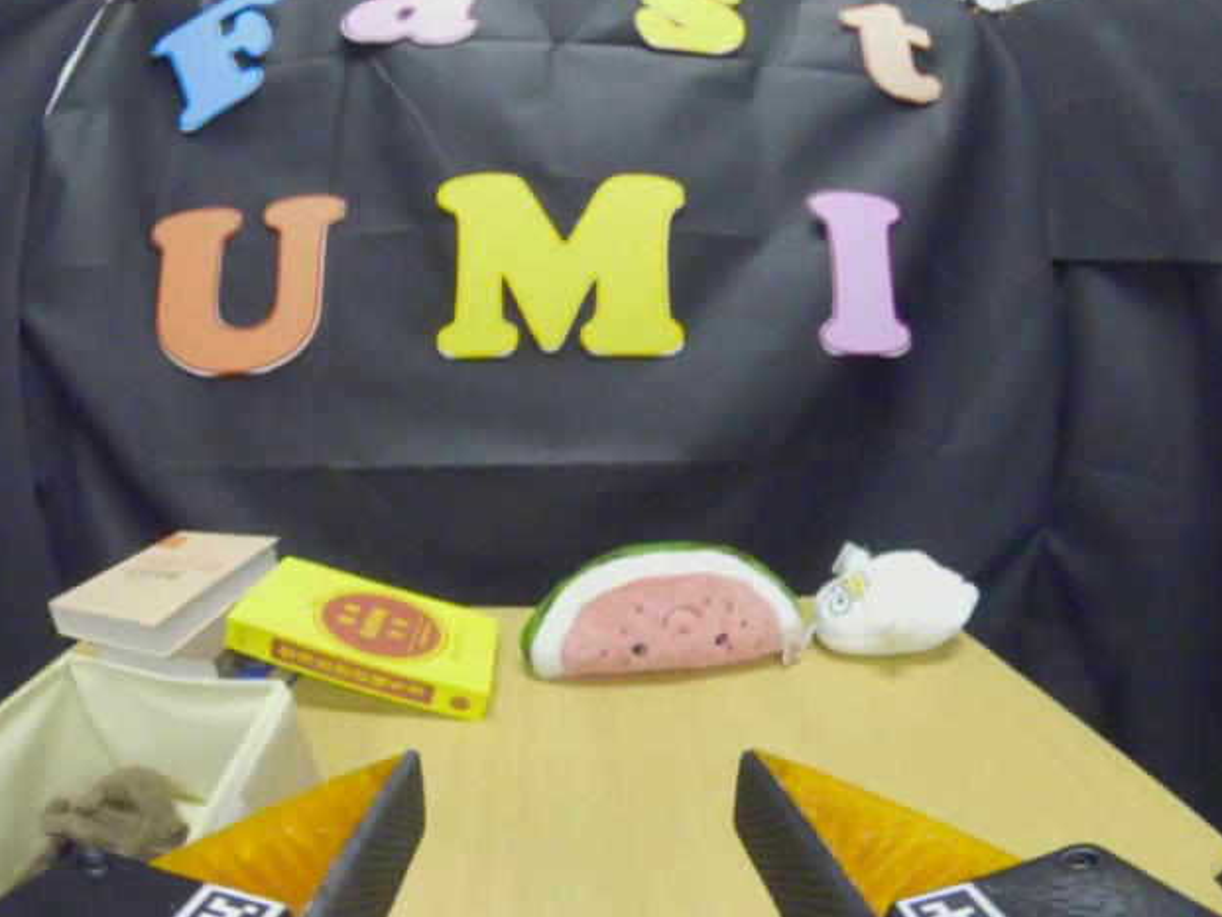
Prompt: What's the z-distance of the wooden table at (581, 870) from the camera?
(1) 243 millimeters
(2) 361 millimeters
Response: 2

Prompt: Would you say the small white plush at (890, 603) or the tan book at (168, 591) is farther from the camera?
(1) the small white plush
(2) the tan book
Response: 1

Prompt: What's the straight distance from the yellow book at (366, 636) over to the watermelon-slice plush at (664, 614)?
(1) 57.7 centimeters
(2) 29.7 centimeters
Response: 2

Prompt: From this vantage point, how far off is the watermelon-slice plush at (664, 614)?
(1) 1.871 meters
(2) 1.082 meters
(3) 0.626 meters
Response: 3

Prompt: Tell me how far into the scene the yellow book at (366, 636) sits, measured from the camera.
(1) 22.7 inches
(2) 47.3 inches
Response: 1

